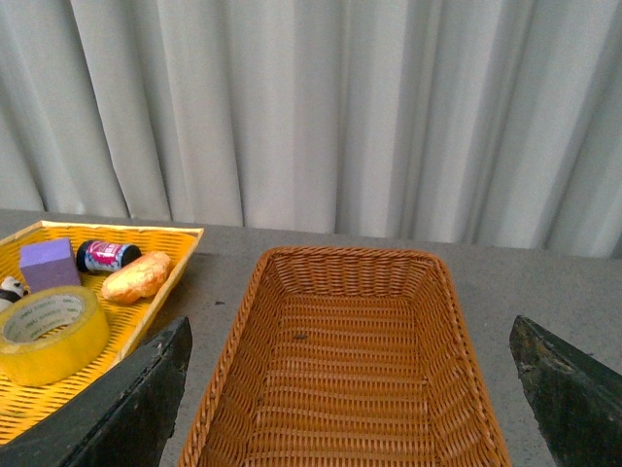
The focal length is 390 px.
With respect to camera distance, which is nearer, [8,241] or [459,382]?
[459,382]

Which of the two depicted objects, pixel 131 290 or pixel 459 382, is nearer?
pixel 459 382

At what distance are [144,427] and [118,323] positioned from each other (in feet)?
1.520

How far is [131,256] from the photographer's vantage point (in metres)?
0.560

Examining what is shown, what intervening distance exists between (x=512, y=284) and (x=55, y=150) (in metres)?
0.806

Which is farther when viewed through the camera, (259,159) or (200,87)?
(259,159)

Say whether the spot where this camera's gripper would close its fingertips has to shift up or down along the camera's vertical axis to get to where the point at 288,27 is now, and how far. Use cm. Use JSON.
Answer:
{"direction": "up", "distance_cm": 31.2}

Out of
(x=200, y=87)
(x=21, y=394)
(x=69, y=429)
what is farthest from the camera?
(x=200, y=87)

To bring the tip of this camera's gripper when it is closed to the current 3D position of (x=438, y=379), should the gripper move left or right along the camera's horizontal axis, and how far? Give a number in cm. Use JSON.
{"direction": "right", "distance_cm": 11.9}

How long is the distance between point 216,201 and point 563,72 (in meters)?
0.569

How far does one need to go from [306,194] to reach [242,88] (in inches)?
7.80

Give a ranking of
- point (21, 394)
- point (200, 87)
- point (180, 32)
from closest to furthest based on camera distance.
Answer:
point (21, 394), point (180, 32), point (200, 87)

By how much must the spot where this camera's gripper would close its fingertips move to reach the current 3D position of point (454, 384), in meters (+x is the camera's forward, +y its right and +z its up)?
(0.260, 0.126, -0.114)

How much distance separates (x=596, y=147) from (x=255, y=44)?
21.29 inches

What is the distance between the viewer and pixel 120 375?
0.072m

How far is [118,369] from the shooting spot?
7.3 centimetres

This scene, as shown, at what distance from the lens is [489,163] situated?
25.41 inches

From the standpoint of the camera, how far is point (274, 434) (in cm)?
35.5

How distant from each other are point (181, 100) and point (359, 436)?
1.699ft

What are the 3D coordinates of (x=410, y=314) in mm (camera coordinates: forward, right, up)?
(492, 126, -97)

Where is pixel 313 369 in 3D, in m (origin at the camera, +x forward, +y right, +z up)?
(0.419, 0.002, -0.142)

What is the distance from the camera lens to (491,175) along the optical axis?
0.658 metres

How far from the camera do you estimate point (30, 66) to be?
595 mm

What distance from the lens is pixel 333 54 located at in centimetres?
55.8

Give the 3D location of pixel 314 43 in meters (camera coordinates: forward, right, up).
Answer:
(0.540, 0.004, 0.274)

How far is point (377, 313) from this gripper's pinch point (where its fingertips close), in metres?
0.408

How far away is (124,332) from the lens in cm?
47.4
